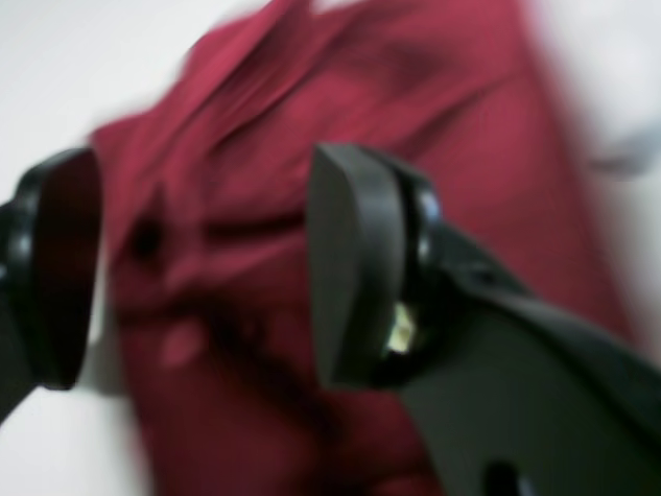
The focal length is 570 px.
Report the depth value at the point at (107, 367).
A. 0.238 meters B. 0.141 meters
A

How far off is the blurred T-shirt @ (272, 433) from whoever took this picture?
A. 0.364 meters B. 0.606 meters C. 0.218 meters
C

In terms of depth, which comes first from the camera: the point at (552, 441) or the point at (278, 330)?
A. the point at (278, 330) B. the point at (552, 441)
B

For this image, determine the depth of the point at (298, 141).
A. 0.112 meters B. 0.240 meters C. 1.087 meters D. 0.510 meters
B

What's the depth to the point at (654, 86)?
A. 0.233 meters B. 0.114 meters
A

